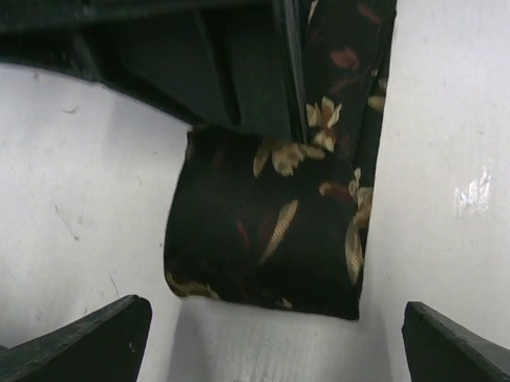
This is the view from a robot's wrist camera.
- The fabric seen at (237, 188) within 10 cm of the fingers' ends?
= yes
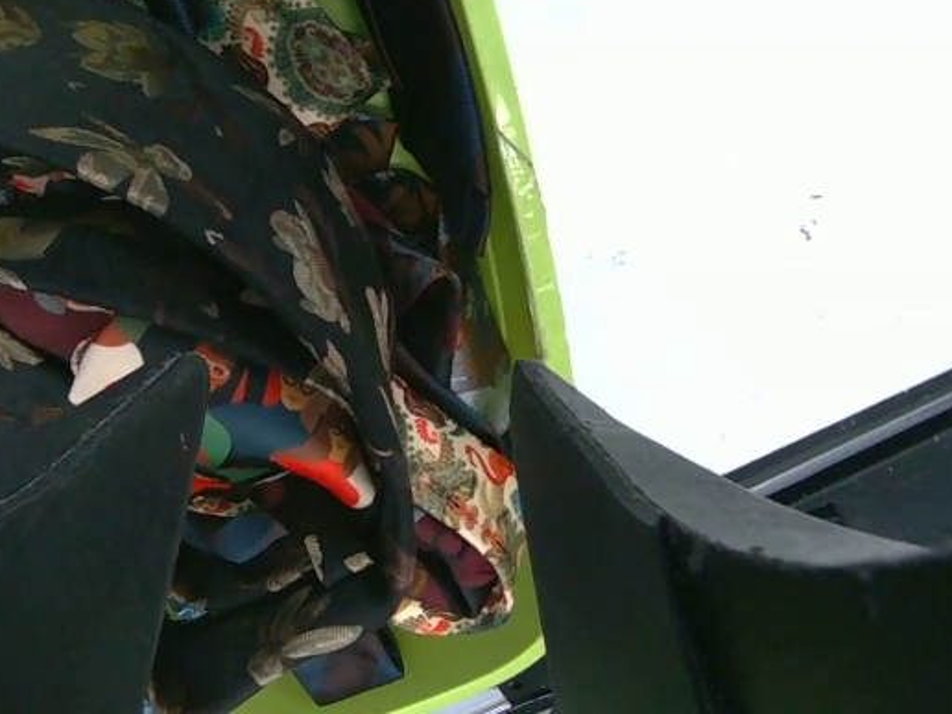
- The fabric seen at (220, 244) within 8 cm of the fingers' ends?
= yes
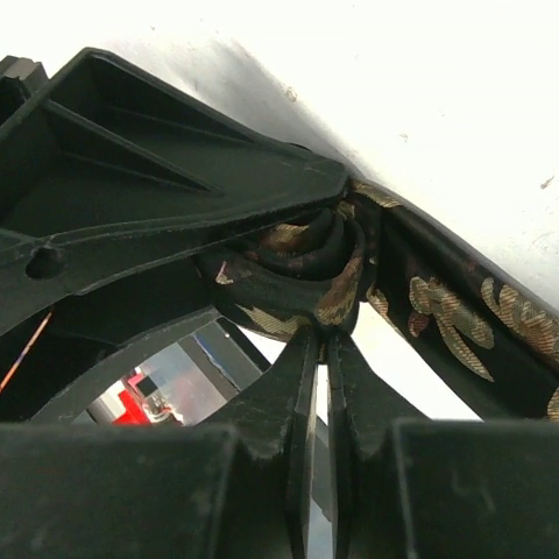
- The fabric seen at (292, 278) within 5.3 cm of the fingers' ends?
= yes
